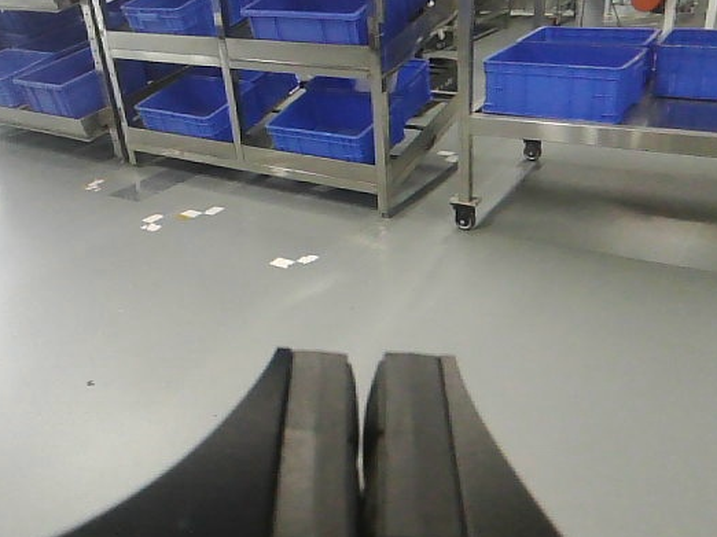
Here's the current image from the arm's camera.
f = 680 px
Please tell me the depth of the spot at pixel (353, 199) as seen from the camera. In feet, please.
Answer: The spot at pixel (353, 199) lies at roughly 8.0 feet from the camera.
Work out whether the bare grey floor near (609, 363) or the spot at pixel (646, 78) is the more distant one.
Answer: Between the spot at pixel (646, 78) and the bare grey floor near (609, 363), the one that lies farther from the camera is the spot at pixel (646, 78).
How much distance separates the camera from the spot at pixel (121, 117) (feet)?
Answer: Seen from the camera, the spot at pixel (121, 117) lies at a depth of 9.2 feet.
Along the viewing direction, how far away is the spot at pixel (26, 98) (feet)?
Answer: Seen from the camera, the spot at pixel (26, 98) lies at a depth of 9.6 feet.
